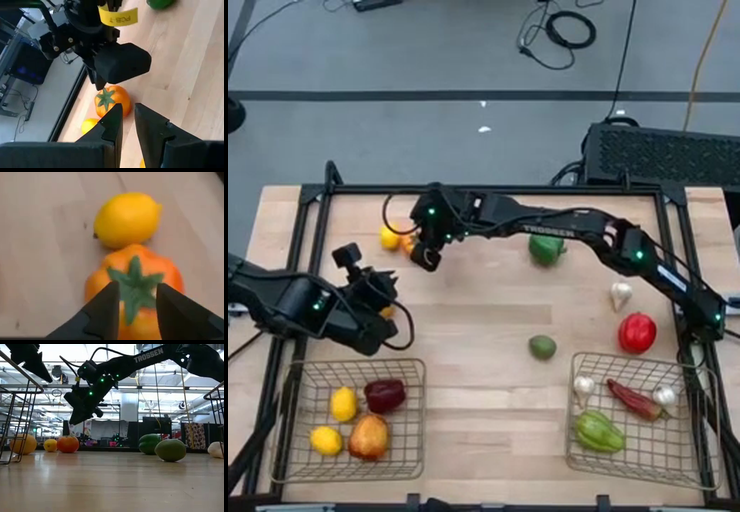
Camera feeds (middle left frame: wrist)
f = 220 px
Needed: the hand-frame displacement taking the fingertips to the lemon at x=127, y=219. Round it.
Answer: left 0 inches, up 1 inch, forward 4 inches
Distance, please: fingertips to the orange at x=134, y=293.
[1] 4 inches [2] 2 inches [3] 1 inch
Answer: [2]
